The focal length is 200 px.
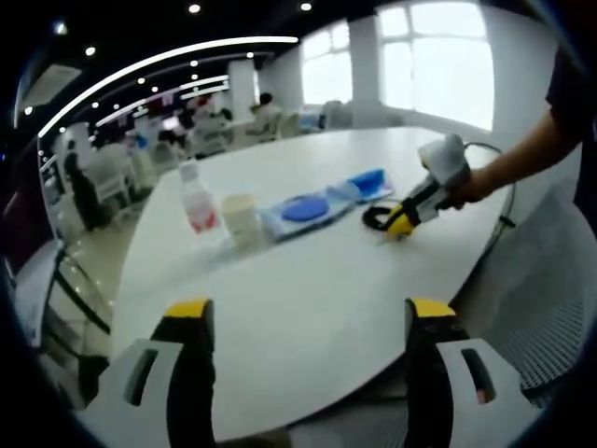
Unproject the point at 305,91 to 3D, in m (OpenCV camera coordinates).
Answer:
(-0.036, -2.965, 3.874)

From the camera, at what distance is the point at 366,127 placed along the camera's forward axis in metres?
1.507

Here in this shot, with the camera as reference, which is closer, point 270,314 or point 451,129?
point 270,314

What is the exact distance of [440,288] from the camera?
23.8 centimetres

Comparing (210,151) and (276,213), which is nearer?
(276,213)

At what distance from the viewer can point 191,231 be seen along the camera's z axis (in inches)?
15.91

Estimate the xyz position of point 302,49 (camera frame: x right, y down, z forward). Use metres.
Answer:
(-0.100, -3.914, 3.319)

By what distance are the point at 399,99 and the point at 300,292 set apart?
9.750 ft

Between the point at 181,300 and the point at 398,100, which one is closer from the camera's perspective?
the point at 181,300

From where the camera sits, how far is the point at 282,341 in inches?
8.07

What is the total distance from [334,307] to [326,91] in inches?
164.52

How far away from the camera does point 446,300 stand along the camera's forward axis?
0.219 meters

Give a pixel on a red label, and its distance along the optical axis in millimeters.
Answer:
(203, 221), 290 millimeters

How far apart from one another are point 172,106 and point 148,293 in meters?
3.164

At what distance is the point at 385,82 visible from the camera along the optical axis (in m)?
2.257

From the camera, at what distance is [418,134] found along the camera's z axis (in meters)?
1.330

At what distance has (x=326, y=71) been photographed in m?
3.127

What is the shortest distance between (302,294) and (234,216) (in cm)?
16.7
